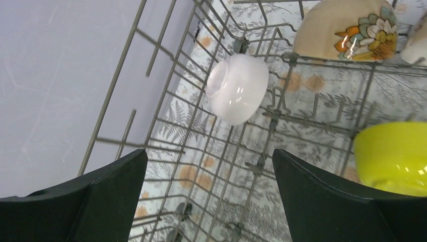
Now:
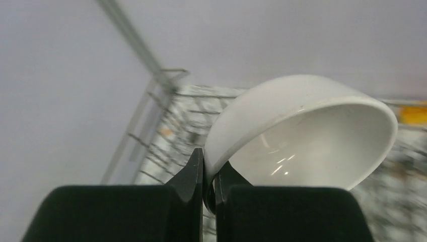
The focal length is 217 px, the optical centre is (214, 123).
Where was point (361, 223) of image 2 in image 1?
on the gripper
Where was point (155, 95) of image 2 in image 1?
out of view
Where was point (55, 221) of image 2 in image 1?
on the gripper
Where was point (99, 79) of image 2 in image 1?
out of view
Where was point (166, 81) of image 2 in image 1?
out of view
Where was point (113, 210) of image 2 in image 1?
on the gripper
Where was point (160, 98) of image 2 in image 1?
out of view
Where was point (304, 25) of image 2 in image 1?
out of view
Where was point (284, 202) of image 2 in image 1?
on the gripper
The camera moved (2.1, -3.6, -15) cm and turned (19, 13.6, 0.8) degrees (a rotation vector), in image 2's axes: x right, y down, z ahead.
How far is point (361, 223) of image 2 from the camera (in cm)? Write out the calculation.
Same point in image 1: it moves with the camera, so can't triangulate
Estimated depth ≈ 3.1 cm
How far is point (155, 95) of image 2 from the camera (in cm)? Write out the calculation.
Same point in image 1: out of view, so can't triangulate
Estimated depth ≈ 73.6 cm
